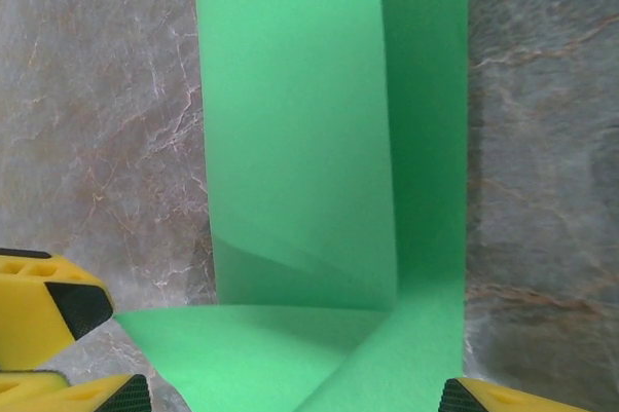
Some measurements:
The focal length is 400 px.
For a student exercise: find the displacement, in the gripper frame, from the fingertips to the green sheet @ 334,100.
right by 12 mm, up by 59 mm, forward by 56 mm

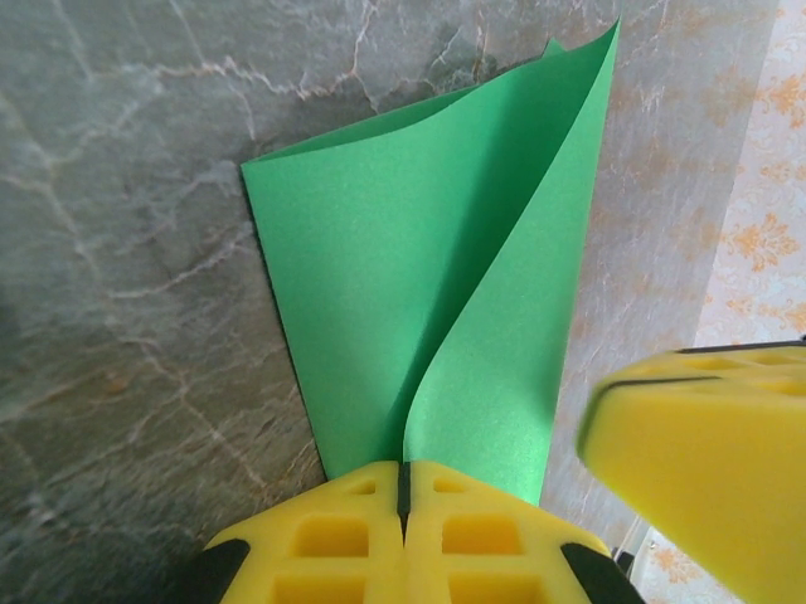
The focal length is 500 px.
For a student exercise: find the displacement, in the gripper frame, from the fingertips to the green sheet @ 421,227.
right by 3 mm, up by 48 mm, forward by 8 mm

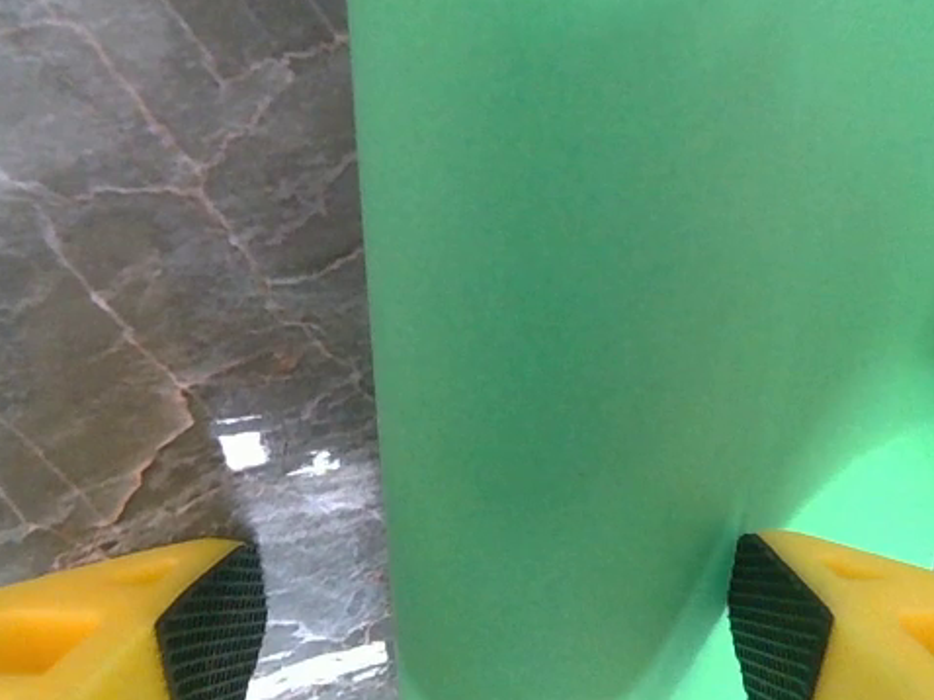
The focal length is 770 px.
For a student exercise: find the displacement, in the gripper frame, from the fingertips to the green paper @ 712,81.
right by 22 mm, up by 56 mm, forward by 12 mm

